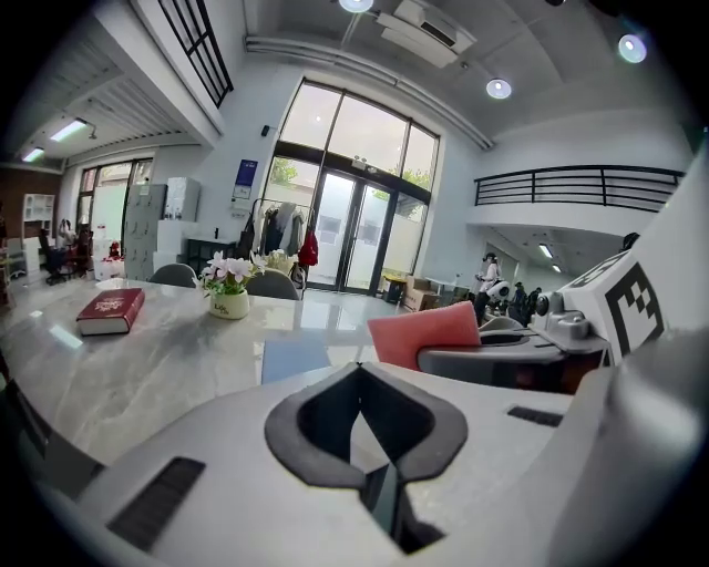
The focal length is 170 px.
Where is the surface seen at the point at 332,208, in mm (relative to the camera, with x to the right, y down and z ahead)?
(-450, -1472, 3214)

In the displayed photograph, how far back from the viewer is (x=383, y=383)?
0.263ft

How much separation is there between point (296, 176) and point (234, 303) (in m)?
3.297

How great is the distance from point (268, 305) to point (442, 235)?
4107mm

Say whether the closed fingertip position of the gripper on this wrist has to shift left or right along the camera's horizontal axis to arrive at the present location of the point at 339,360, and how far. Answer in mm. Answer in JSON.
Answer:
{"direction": "left", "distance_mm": 47}

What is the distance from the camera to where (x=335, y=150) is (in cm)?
288.0

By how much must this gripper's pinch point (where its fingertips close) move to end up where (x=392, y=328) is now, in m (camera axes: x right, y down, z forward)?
(0.026, -0.011, 0.035)

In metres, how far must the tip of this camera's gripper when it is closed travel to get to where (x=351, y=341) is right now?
0.404

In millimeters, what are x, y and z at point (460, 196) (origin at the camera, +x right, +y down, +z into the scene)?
(2712, -2192, 3634)

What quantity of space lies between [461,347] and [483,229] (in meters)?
5.677

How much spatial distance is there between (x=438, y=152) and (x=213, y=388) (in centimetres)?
542.9

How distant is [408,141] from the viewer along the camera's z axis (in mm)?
3247

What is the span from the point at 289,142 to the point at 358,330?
374.0 centimetres

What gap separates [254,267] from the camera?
0.478m

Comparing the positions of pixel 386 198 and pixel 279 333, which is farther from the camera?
pixel 386 198

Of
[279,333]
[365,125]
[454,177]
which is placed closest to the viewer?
[279,333]

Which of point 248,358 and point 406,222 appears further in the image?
point 406,222

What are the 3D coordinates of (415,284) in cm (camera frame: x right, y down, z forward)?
(128.8, 5.9, 342.3)

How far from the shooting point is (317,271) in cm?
339.6

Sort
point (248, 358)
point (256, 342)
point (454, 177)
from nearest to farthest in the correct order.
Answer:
point (248, 358)
point (256, 342)
point (454, 177)

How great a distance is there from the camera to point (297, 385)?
69mm

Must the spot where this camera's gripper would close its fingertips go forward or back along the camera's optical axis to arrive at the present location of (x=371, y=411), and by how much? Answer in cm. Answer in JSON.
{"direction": "back", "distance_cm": 2.4}

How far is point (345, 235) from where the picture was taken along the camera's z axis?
340.0 cm

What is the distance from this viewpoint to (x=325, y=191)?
121.44 inches

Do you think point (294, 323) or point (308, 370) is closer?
point (308, 370)

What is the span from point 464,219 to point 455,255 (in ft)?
3.277

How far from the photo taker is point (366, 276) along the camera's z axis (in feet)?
12.218
